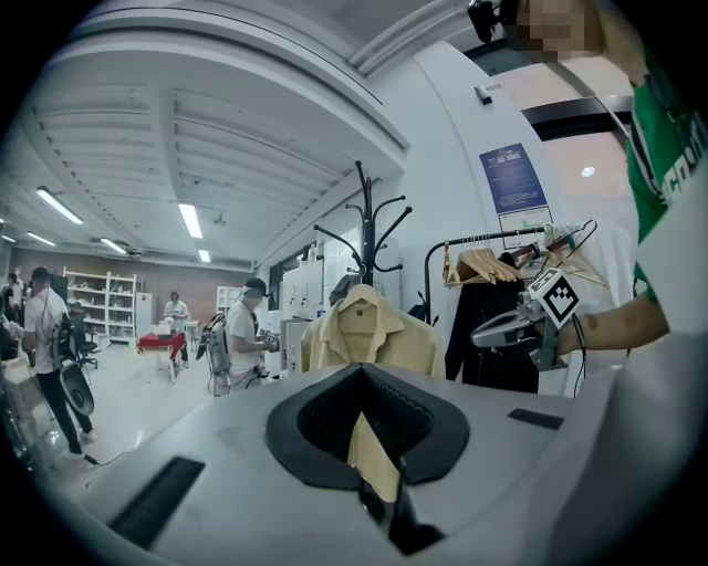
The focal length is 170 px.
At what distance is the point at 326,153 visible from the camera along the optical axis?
1.355 m

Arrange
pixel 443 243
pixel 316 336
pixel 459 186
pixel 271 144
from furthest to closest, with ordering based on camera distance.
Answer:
pixel 271 144, pixel 459 186, pixel 443 243, pixel 316 336

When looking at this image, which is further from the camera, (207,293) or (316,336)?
(207,293)

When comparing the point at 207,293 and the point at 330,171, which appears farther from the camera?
the point at 207,293

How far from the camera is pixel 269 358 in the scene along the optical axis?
2511 mm

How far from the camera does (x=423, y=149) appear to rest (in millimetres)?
1118

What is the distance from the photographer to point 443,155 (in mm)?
990

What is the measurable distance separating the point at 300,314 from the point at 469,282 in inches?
51.35

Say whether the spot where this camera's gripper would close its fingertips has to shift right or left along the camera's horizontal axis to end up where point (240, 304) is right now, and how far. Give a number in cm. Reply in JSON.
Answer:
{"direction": "left", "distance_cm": 97.4}

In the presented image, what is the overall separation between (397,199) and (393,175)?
35.78 inches

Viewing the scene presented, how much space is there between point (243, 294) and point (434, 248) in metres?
1.502

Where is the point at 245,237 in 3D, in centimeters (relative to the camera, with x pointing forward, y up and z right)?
(321.6, 99.8, -244.0)

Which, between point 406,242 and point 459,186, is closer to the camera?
point 459,186

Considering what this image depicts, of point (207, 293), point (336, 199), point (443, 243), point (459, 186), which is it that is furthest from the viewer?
point (207, 293)

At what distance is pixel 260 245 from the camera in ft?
12.586

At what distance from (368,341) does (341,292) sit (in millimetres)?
189

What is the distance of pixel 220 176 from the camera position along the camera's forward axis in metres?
1.407

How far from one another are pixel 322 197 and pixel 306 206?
1.206 ft

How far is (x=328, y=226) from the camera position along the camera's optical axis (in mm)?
2129

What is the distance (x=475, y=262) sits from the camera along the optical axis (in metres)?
0.615

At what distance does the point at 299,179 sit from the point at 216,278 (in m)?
3.774

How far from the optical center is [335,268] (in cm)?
111.1

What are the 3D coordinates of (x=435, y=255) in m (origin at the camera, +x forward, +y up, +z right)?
(1.049, 0.177, 0.531)

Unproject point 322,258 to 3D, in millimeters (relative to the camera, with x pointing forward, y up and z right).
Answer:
(1273, 189, -260)

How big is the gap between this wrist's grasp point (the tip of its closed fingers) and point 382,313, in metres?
0.368

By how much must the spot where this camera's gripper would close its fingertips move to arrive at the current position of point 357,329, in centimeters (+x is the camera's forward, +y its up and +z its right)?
(41.9, -10.2, -0.2)

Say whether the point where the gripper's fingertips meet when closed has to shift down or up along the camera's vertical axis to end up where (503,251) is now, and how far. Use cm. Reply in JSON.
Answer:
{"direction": "up", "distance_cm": 21.7}
